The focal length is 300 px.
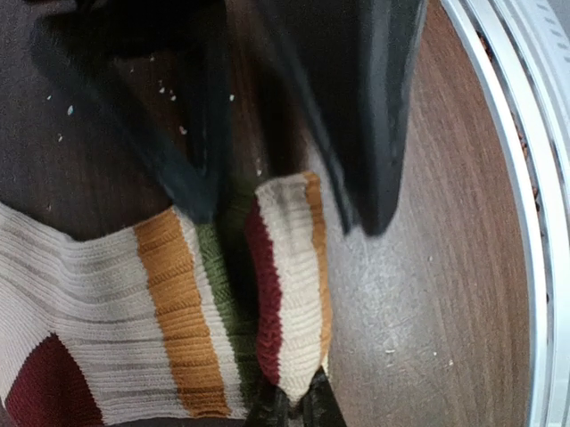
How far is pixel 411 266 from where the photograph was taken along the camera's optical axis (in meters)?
0.107

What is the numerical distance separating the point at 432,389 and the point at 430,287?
0.048 m

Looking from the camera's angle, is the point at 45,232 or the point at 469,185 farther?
the point at 469,185

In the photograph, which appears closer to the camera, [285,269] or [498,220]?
[285,269]

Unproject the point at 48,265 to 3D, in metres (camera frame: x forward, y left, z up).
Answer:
(0.091, 0.092, -0.019)

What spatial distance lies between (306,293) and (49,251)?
0.322ft

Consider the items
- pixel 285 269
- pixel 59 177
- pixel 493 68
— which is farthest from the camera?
pixel 493 68

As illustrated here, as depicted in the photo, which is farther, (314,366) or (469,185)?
(469,185)

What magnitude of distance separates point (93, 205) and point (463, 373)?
171mm

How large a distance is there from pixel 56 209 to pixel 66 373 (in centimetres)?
6.6

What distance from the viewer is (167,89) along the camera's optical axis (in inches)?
4.02

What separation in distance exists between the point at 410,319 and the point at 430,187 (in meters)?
0.053

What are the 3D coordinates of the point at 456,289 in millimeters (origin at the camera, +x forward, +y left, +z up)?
(109, -72, -31)

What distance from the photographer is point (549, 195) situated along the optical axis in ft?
0.389

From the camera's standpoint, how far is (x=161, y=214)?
96 mm

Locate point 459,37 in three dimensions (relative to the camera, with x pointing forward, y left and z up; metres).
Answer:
(0.120, -0.090, 0.092)

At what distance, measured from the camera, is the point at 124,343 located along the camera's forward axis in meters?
0.094

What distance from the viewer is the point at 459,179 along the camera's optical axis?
0.113 m

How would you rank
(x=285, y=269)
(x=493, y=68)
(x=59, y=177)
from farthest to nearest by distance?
(x=493, y=68) → (x=59, y=177) → (x=285, y=269)

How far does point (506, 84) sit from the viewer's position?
121 millimetres

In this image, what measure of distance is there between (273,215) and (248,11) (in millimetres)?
93

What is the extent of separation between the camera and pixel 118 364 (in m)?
0.092

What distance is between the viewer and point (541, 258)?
0.115 metres
